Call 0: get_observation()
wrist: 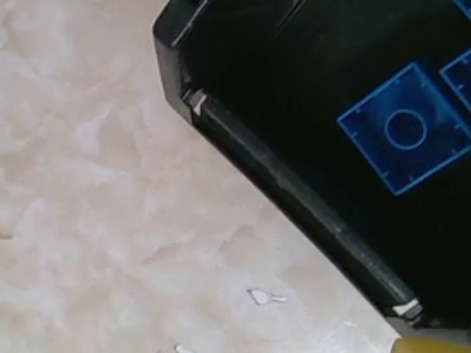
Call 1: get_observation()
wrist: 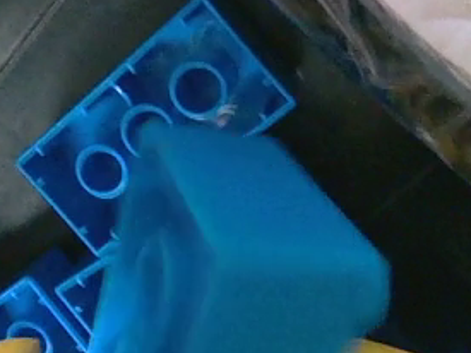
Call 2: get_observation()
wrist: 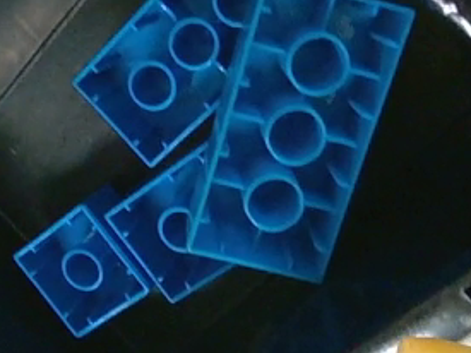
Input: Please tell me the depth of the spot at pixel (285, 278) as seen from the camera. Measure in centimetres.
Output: Roughly 19.5 cm
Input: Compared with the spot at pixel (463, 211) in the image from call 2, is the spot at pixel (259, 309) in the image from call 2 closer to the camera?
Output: No
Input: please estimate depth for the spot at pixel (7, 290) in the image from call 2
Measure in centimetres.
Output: Roughly 20.7 cm
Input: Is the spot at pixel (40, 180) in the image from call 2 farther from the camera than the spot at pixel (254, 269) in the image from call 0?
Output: No
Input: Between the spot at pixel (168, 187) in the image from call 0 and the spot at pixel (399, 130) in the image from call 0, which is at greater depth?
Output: The spot at pixel (168, 187) in the image from call 0
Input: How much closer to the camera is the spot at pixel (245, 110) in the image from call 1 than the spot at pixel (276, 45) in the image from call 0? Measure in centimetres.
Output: 9.3 cm
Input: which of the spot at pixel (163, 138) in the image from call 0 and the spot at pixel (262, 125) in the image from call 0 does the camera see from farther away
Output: The spot at pixel (163, 138) in the image from call 0
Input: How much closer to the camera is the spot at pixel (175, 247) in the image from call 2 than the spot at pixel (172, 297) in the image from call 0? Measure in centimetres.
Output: 12.1 cm
